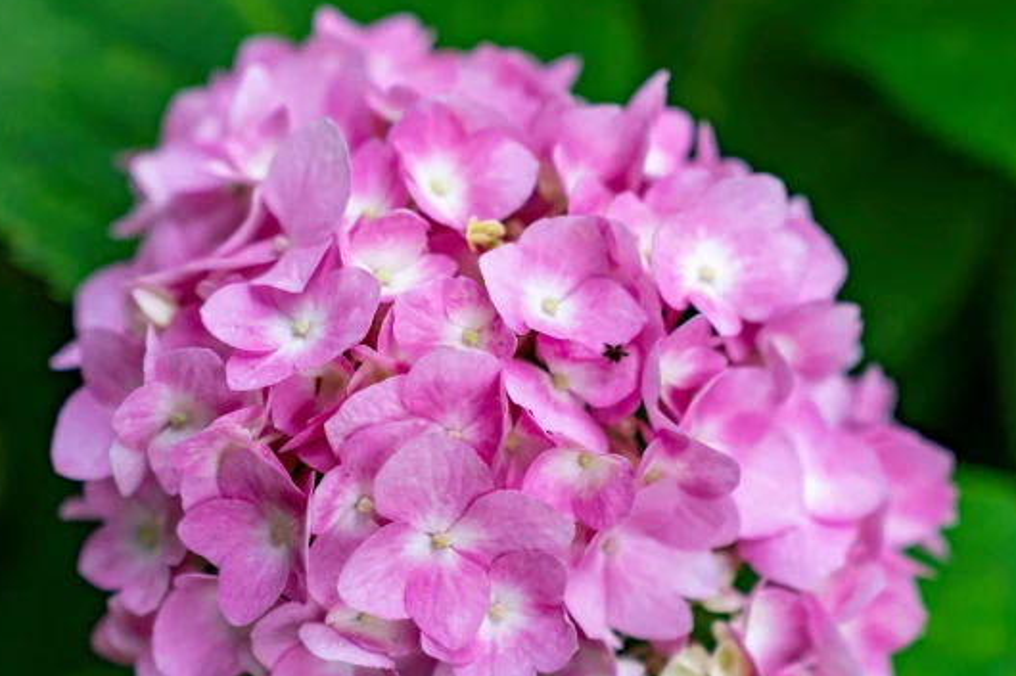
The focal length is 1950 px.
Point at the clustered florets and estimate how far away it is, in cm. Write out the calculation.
Pixel: (491, 431)
Endpoints: (131, 217), (890, 669)
Apparent size = sqrt((890 - 131)^2 + (669 - 217)^2) = 883 px
Real size ≈ 14.0 cm
Distance from the camera = focal length * real size / apparent size = 1950 * 14.0 / 883 = 30.9 cm
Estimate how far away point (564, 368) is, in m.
0.300
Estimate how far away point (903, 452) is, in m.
0.340
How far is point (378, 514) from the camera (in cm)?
28.8
